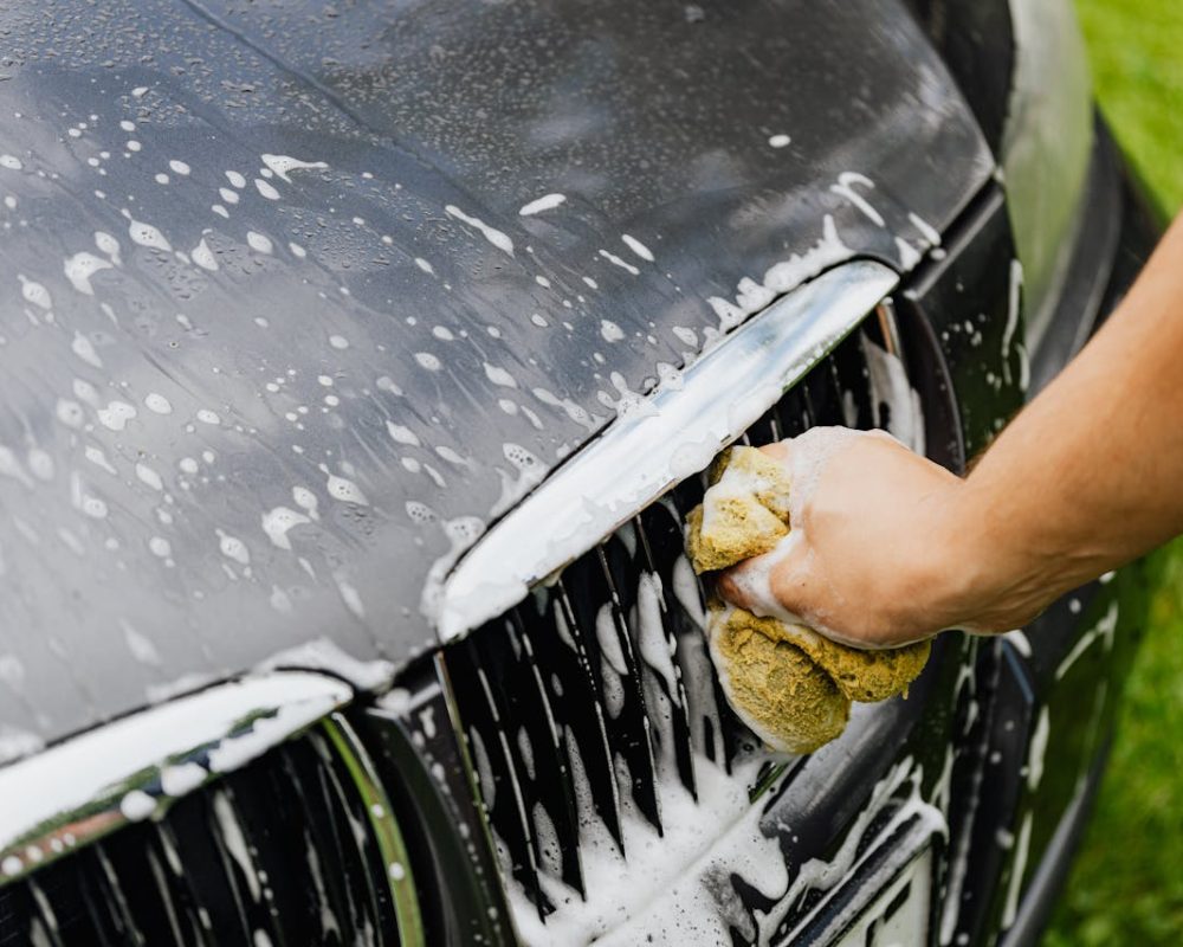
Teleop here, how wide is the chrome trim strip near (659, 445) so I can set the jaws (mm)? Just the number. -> 42
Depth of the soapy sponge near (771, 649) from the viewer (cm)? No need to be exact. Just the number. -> 112
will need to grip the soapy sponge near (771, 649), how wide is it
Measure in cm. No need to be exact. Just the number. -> 11
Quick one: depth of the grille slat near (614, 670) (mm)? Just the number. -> 1112
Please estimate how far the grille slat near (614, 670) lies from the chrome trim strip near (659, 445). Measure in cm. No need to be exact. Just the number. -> 12
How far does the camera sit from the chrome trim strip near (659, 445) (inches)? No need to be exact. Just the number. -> 43
